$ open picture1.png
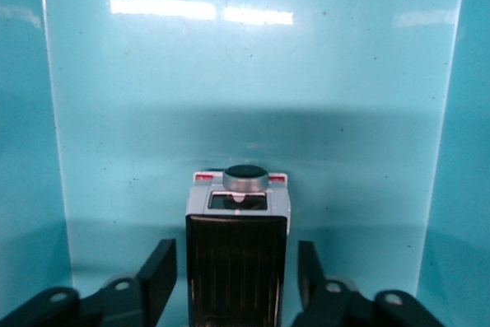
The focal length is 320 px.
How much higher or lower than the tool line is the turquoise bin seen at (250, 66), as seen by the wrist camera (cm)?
up 9.9

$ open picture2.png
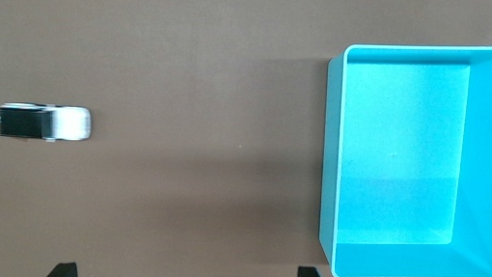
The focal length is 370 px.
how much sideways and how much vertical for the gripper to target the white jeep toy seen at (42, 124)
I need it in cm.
left 22.6; up 4.0

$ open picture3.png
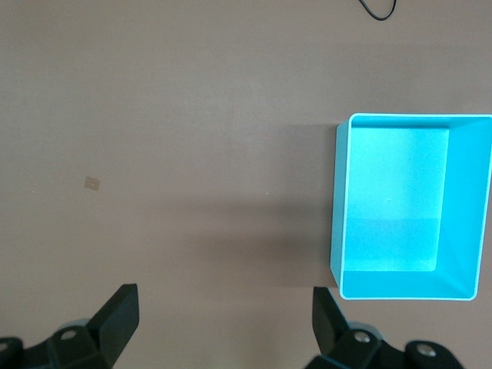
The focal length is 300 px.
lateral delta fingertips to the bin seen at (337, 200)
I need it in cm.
right 18.5

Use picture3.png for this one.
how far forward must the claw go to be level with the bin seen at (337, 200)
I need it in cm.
40.0

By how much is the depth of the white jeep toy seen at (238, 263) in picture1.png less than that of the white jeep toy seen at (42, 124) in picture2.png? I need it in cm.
37.8

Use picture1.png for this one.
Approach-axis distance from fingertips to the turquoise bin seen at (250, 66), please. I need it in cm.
2.1

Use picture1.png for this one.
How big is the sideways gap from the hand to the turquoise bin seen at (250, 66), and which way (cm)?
right 0.6

